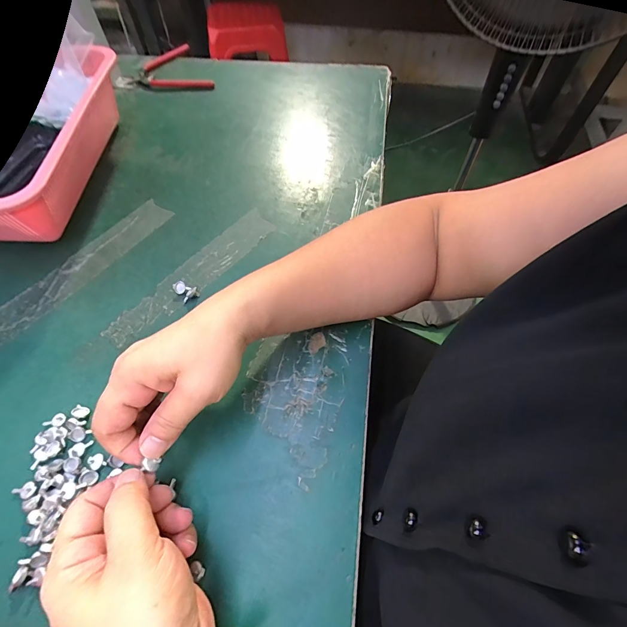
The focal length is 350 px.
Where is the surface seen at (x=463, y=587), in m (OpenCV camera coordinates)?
(0.072, 0.132, 0.167)

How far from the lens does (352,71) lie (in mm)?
558

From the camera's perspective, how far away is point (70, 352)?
31.2 cm

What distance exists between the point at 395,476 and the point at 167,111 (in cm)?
55.3

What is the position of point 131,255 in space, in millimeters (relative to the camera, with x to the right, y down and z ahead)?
(-193, -62, 369)

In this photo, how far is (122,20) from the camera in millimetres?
1267

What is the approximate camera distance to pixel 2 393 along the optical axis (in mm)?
293

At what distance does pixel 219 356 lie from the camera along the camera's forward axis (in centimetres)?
21.5

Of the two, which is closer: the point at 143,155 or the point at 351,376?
the point at 351,376

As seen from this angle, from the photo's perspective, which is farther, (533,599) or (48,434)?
(48,434)

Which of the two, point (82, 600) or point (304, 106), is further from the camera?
point (304, 106)

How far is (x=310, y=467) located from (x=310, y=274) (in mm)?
144

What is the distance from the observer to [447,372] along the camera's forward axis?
24.8cm

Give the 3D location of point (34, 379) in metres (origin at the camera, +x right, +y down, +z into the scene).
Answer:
(-0.240, 0.057, 0.299)

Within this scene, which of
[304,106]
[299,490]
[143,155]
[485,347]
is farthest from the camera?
[304,106]

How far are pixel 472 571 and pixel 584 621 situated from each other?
0.147ft

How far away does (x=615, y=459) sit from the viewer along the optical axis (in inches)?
5.67

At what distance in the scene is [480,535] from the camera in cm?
17.1

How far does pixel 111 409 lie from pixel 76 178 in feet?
1.034

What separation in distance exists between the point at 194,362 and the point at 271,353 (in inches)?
4.13

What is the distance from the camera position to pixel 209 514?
9.63 inches

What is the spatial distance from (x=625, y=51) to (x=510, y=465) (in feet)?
7.658

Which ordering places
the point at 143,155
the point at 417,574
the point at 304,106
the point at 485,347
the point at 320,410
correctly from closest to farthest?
the point at 417,574
the point at 485,347
the point at 320,410
the point at 143,155
the point at 304,106
